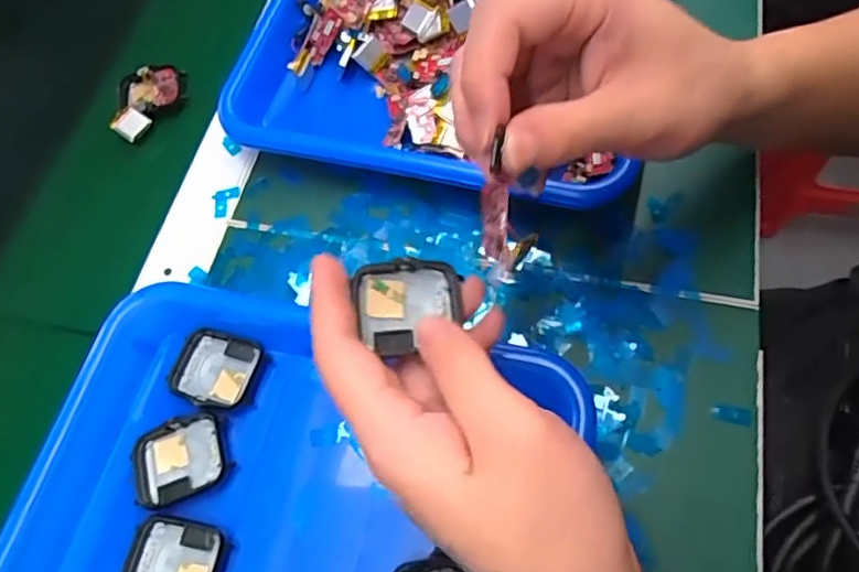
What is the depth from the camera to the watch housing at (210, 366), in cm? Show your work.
Edge pixels: (178, 358), (253, 386)
Actual size across the view ≈ 4.1 cm
Size in the image = √((253 − 178)² + (386 − 358)²) = 80 px
Focal length ≈ 630 px
Distance from the camera = focal length × actual size / size in the image = 630 × 4.1 / 80 = 32.3 cm
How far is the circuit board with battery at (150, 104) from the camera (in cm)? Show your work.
Edge pixels: (109, 127), (182, 71)
Actual size across the view ≈ 6.2 cm
Size in the image = √((182 − 109)² + (127 − 71)²) = 92 px
Distance from the camera = focal length × actual size / size in the image = 630 × 6.2 / 92 = 42.5 cm
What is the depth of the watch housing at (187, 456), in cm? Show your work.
Edge pixels: (135, 471), (225, 453)
Actual size across the view ≈ 4.5 cm
Size in the image = √((225 − 135)² + (471 − 453)²) = 92 px
Distance from the camera = focal length × actual size / size in the image = 630 × 4.5 / 92 = 30.8 cm
